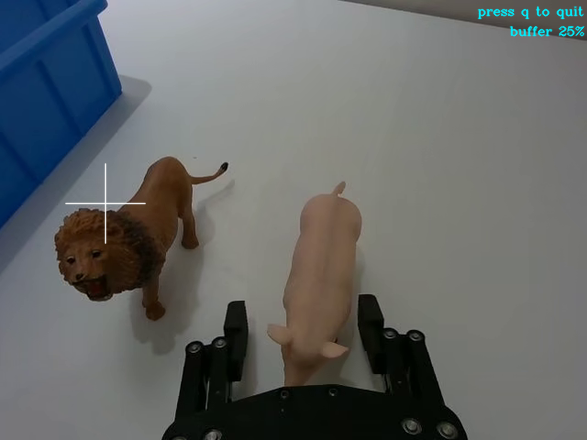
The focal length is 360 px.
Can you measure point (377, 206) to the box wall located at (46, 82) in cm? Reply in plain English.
The straight-line distance between point (377, 206) and the box wall located at (46, 82) is 21.4 cm.
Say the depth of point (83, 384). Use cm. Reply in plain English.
The camera is separated from point (83, 384) by 15.8 cm.
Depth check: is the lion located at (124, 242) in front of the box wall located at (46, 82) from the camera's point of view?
yes
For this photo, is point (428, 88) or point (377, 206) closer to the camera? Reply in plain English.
Of the two, point (428, 88) and point (377, 206), the one nearest the camera is point (377, 206).
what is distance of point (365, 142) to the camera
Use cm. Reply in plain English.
From the viewpoint of this photo, point (365, 142) is 26.6 cm away.
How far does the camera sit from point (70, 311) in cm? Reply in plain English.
From the viewpoint of this photo, point (70, 311) is 17.8 cm away.
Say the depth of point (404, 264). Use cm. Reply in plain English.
In camera coordinates, point (404, 264) has a depth of 20.2 cm.
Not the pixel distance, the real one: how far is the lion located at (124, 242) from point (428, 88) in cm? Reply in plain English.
The direct distance between the lion located at (124, 242) and point (428, 88) works out to 28.4 cm.
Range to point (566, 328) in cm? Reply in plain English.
The photo places point (566, 328) at a depth of 18.2 cm.
